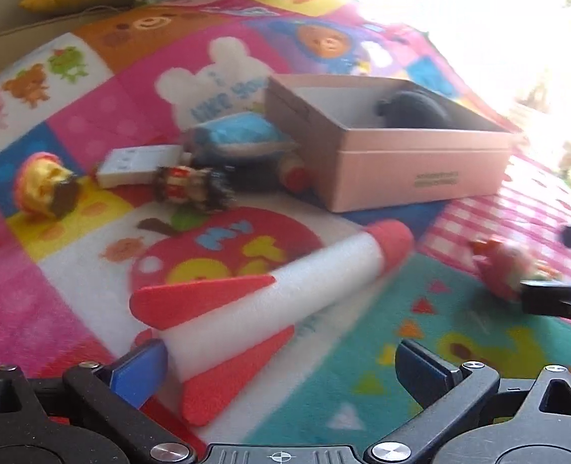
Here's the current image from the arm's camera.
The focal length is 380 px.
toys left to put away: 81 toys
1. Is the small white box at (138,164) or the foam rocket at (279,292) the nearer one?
the foam rocket
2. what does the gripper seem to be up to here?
picking up or sorting toys
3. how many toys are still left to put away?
there are 81 toys left to put away.
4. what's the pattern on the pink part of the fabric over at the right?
pink and white gingham checks
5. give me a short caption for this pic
toys and an open box on a colorful blanket
